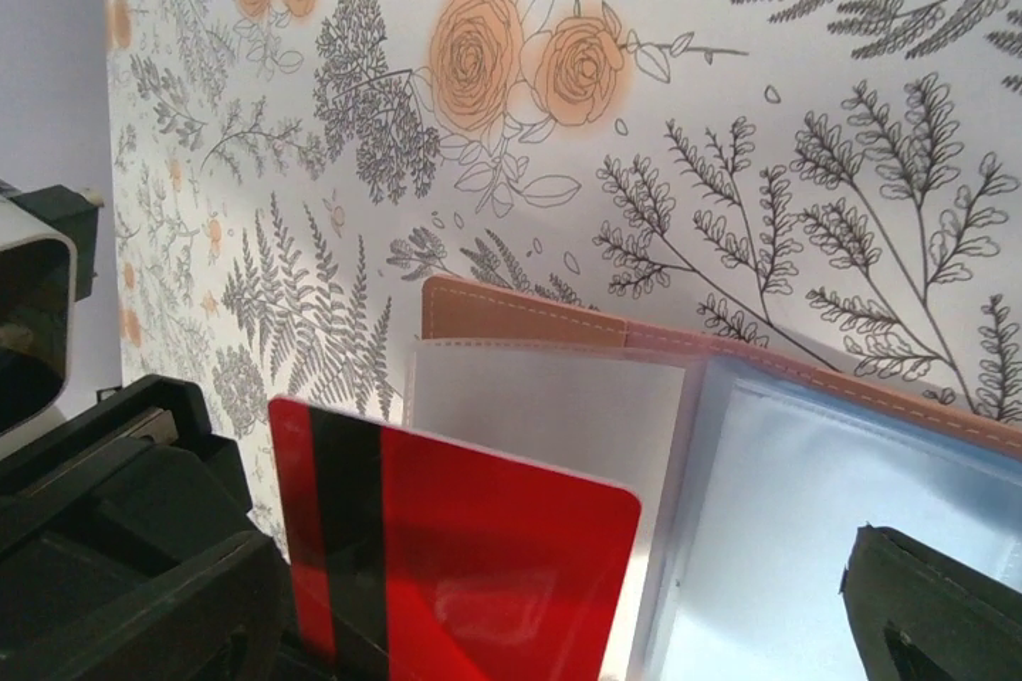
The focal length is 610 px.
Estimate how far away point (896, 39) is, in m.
0.108
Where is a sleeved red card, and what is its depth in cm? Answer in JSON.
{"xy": [462, 545], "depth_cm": 9.2}
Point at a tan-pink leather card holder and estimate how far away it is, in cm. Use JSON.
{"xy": [470, 311], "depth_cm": 19.1}
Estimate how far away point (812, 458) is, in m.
0.118
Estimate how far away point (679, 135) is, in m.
0.139
